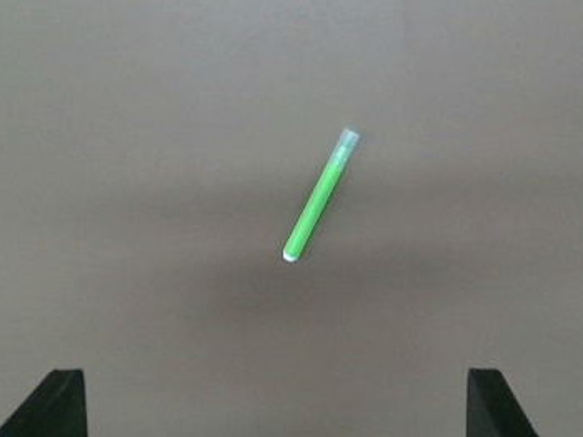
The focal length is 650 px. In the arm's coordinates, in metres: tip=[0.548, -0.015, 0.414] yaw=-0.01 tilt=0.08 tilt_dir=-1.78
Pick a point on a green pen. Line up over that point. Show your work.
Green pen: pixel (320, 197)
Where the gripper would land: (314, 128)
Error right in the picture ≈ 0.005 m
Error up in the picture ≈ -0.061 m
Picture right, in the arm's axes = (cos(yaw), sin(yaw)) = (cos(-0.01), sin(-0.01)) = (1.000, -0.010)
Picture up, in the arm's axes = (-sin(yaw), cos(yaw)) = (0.010, 1.000)
Move = error right * picture right + error up * picture up = 0.005 * (1.000, -0.010) + (-0.061) * (0.010, 1.000) = (0.004, -0.061) m
Target = tip + move = (0.548, -0.015) + (0.004, -0.061) = (0.552, -0.076) m
Distance to move = sqrt(0.004^2 + (-0.061)^2) = 0.061 m
Already lined up (within 0.02 m)? 0.061 >= 0.02, so no
